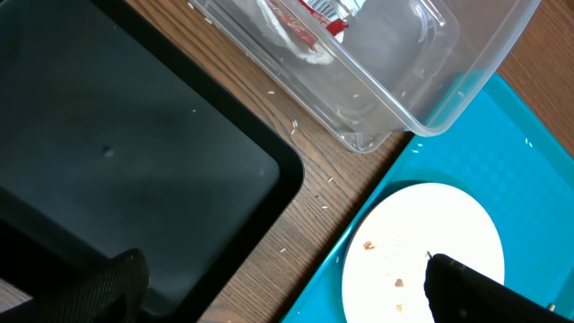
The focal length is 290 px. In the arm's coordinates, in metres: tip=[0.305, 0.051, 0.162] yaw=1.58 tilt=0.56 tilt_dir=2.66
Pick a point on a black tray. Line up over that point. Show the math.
Black tray: at (146, 167)
Going straight down, the gripper lands at: (233, 206)
Error right in the image ≈ -0.072 m
Error up in the image ≈ 0.034 m
Image right, in the arm's axes = (cos(yaw), sin(yaw)) = (cos(1.58), sin(1.58)) = (-0.009, 1.000)
Image up, in the arm's axes = (-sin(yaw), cos(yaw)) = (-1.000, -0.009)
Move = error right × image right + error up × image up = -0.072 × (-0.009, 1.000) + 0.034 × (-1.000, -0.009) = (-0.033, -0.072) m
Target = tip + move = (0.305, 0.051) + (-0.033, -0.072) = (0.272, -0.021) m
Length of the move = √((-0.033)² + (-0.072)²) = 0.079 m
Lined up already (within 0.02 m)? 0.079 ≥ 0.02, so no
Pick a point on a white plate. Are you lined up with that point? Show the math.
White plate: at (429, 219)
Going straight down, the gripper lands at: (233, 206)
Error right in the image ≈ 0.201 m
Error up in the image ≈ -0.019 m
Image right, in the arm's axes = (cos(yaw), sin(yaw)) = (cos(1.58), sin(1.58)) = (-0.009, 1.000)
Image up, in the arm's axes = (-sin(yaw), cos(yaw)) = (-1.000, -0.009)
Move = error right × image right + error up × image up = 0.201 × (-0.009, 1.000) + (-0.019) × (-1.000, -0.009) = (0.017, 0.201) m
Target = tip + move = (0.305, 0.051) + (0.017, 0.201) = (0.322, 0.252) m
Length of the move = √(0.017² + 0.201²) = 0.202 m
Lined up (within 0.02 m)? 0.202 ≥ 0.02, so no
